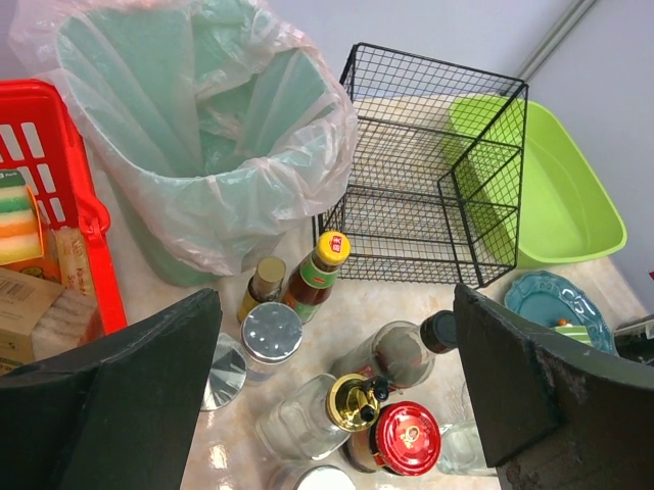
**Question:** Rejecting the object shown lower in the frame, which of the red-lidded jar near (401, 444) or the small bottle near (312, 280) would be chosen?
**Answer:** The small bottle

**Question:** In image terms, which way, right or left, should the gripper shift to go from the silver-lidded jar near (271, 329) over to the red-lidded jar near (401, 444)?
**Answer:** Right

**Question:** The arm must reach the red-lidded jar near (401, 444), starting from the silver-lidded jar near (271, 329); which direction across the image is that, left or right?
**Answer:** Right

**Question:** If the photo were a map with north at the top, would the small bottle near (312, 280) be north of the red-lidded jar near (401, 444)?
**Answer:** Yes

